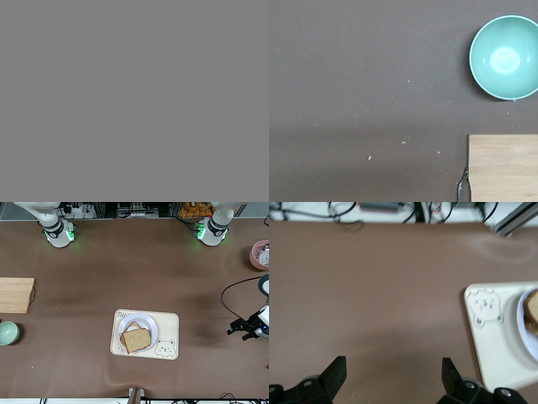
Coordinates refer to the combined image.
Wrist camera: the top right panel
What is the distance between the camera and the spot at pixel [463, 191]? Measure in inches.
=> about 23.6 inches
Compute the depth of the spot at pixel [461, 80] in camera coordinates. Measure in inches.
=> about 23.4 inches
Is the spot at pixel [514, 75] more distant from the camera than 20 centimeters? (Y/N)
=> Y
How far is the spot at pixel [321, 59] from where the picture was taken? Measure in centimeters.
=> about 61.4 centimeters
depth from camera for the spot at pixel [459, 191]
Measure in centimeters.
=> about 60.0 centimeters
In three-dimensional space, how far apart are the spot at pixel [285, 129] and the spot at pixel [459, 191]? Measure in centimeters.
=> about 32.8 centimeters
